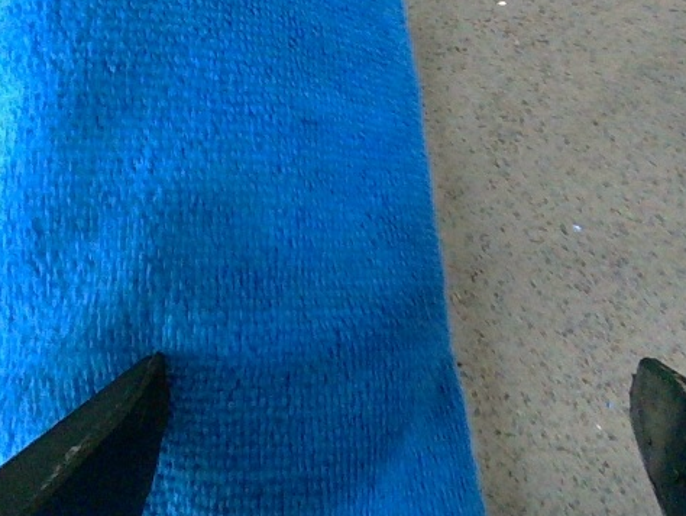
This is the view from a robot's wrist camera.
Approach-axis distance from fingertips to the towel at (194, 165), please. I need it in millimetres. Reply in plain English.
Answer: Along the gripper's pointing direction, the towel at (194, 165) lies ahead of the fingertips by 25 millimetres.
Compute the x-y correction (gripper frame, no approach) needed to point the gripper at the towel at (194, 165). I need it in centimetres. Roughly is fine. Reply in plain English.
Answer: In gripper coordinates, pointing the fingers straight at the towel at (194, 165) calls for a shift of 4 centimetres to the left and 3 centimetres up.
